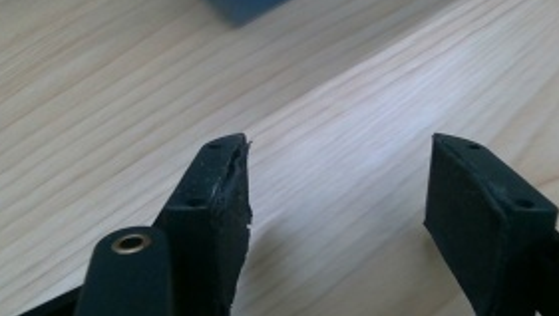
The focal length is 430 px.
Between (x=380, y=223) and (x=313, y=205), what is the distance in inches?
0.73

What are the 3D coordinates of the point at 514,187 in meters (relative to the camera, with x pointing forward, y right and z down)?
(0.071, 0.039, 0.005)

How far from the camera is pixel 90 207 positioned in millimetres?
126

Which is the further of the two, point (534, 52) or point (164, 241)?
point (534, 52)

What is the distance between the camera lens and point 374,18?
0.15m

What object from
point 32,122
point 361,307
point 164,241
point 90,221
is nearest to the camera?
point 164,241

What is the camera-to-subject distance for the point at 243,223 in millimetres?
92

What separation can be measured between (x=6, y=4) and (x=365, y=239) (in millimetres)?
172

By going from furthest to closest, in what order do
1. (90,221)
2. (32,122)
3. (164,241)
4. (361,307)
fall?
(32,122) > (90,221) > (361,307) > (164,241)

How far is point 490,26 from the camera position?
0.462 ft

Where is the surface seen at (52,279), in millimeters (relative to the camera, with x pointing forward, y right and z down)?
(117, -60, 32)

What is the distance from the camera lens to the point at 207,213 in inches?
2.72

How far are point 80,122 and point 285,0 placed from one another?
0.08 m

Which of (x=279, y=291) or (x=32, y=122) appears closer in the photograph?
(x=279, y=291)

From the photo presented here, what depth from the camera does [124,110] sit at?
0.468ft

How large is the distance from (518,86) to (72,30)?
0.16 m

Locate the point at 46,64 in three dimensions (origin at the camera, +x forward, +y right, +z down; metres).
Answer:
(0.157, -0.084, -0.034)

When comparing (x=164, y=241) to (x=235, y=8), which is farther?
(x=235, y=8)

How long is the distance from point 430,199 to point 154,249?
64 millimetres

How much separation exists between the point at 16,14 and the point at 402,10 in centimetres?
15.1

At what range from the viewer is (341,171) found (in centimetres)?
12.2

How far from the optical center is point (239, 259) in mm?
88

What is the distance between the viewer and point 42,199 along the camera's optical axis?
0.425 feet
